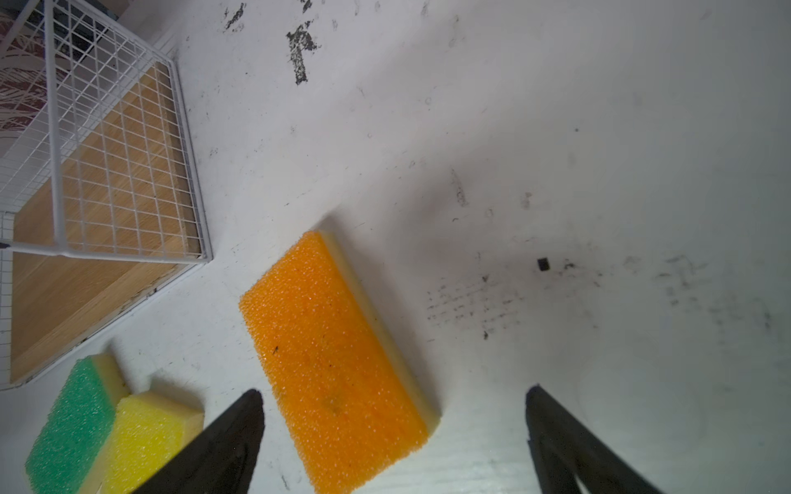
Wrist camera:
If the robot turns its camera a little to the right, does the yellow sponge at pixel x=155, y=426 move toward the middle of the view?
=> No
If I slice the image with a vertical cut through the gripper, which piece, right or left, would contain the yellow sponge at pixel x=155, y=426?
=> Left
